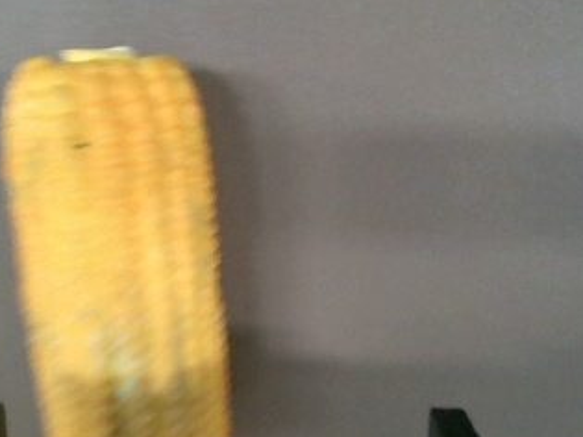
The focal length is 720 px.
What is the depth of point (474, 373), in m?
0.206
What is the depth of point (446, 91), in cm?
19.7
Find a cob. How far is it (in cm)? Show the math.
Location: (123, 356)
Opposite edges: (28, 339), (225, 319)
Span in the image = √((225 − 28)² + (339 − 319)²) = 198 px
Physical span ≈ 4.5 cm
Depth = focal length × physical span / span in the image = 720 × 4.5 / 198 = 16.4 cm
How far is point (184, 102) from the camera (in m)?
0.158
